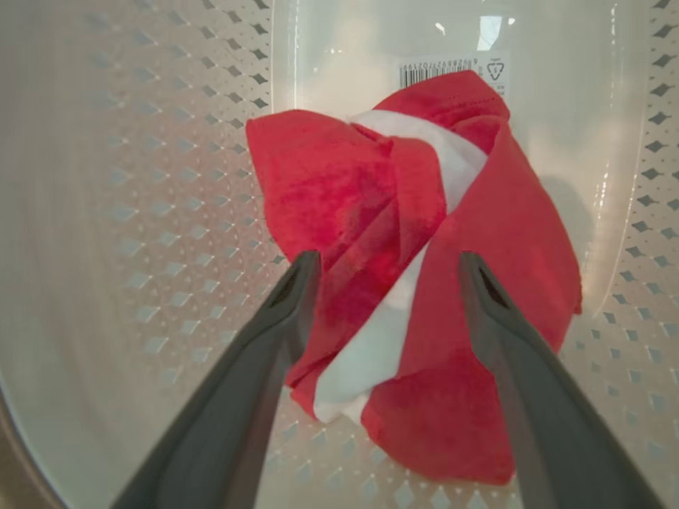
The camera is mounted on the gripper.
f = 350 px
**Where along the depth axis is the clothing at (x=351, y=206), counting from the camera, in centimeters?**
About 13.0 centimeters

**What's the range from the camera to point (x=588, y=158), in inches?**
About 6.8 inches

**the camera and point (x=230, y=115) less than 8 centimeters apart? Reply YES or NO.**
NO

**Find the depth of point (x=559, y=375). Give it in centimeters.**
About 6.4 centimeters

